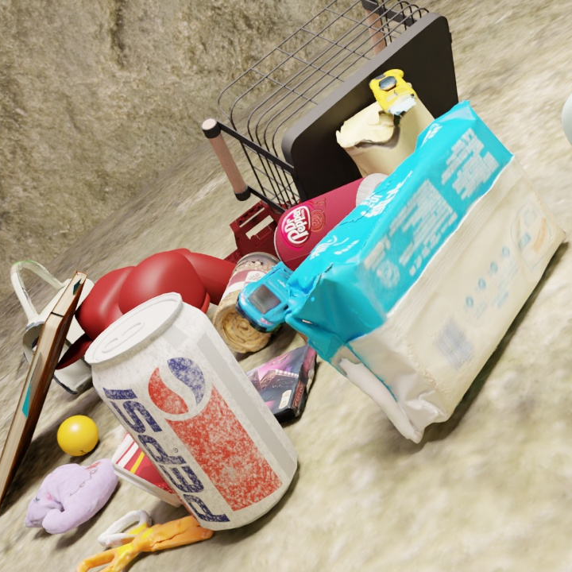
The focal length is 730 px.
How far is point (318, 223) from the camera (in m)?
0.560
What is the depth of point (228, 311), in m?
0.675
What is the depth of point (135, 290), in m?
0.734
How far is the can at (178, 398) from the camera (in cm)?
44.9
